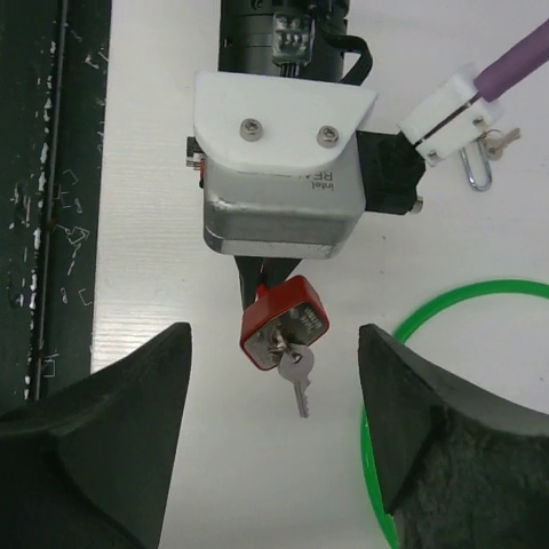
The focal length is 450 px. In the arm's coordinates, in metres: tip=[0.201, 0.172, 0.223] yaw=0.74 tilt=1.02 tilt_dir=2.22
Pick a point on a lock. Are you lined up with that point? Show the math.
Lock: pixel (286, 315)
Spot straight below the gripper: (267, 336)
Gap right in the image ≈ 0.007 m
Gap up in the image ≈ 0.007 m
Image right, in the arm's axes = (cos(yaw), sin(yaw)) = (cos(0.74), sin(0.74)) = (0.738, 0.674)
Image up, in the arm's axes = (-sin(yaw), cos(yaw)) = (-0.674, 0.738)
Move = gap right × image right + gap up × image up = 0.007 × (0.738, 0.674) + 0.007 × (-0.674, 0.738) = (0.000, 0.010) m
Goal = tip + move = (0.201, 0.172) + (0.000, 0.010) = (0.201, 0.182) m
Distance to move = √(0.000² + 0.010²) = 0.010 m
Lined up (within 0.02 m)? 0.010 < 0.02, so yes
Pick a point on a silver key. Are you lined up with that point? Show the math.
Silver key: pixel (293, 372)
Spot straight below the gripper: (267, 336)
Gap right in the image ≈ 0.011 m
Gap up in the image ≈ -0.014 m
Image right, in the arm's axes = (cos(yaw), sin(yaw)) = (cos(0.74), sin(0.74)) = (0.738, 0.674)
Image up, in the arm's axes = (-sin(yaw), cos(yaw)) = (-0.674, 0.738)
Move = gap right × image right + gap up × image up = 0.011 × (0.738, 0.674) + (-0.014) × (-0.674, 0.738) = (0.018, -0.003) m
Goal = tip + move = (0.201, 0.172) + (0.018, -0.003) = (0.219, 0.169) m
Distance to move = √(0.018² + (-0.003)²) = 0.018 m
Lined up (within 0.02 m)? 0.018 < 0.02, so yes
